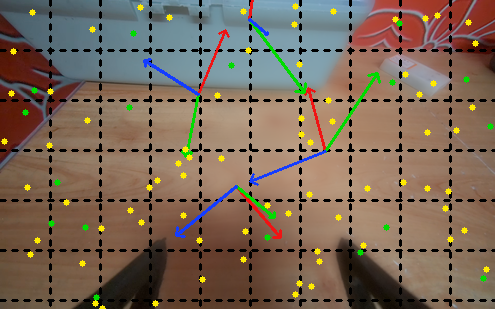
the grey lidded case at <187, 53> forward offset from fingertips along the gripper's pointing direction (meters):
0.179
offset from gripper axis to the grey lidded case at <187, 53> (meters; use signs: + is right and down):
-0.077, -0.090
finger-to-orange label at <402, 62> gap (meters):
0.413
